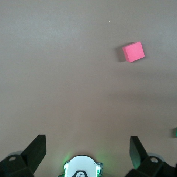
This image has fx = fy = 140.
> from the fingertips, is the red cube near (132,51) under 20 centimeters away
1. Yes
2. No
2.
